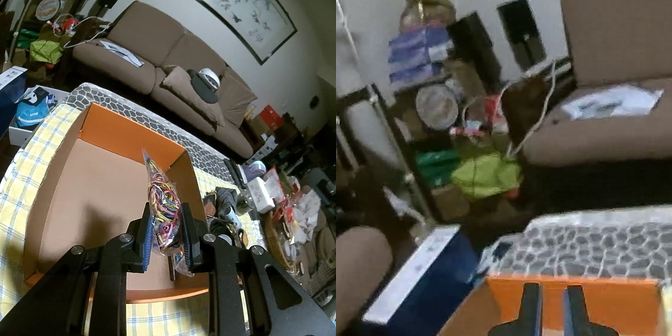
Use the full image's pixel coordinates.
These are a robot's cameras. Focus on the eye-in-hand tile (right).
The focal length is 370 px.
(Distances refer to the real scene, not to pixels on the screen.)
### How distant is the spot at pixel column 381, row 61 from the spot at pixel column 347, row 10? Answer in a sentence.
The spot at pixel column 347, row 10 and the spot at pixel column 381, row 61 sit about 0.36 m from each other.

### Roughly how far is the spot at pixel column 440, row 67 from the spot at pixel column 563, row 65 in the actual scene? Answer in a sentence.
The direct distance between the spot at pixel column 440, row 67 and the spot at pixel column 563, row 65 works out to 0.61 m.

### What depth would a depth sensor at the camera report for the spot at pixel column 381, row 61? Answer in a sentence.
The spot at pixel column 381, row 61 has a depth from the camera of 1.89 m.

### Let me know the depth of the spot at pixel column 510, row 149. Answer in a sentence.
From the viewpoint of this photo, the spot at pixel column 510, row 149 is 1.39 m away.

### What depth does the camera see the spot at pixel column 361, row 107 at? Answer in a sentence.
The spot at pixel column 361, row 107 has a depth from the camera of 1.68 m.

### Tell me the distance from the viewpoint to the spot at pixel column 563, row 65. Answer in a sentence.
In camera coordinates, the spot at pixel column 563, row 65 has a depth of 1.74 m.

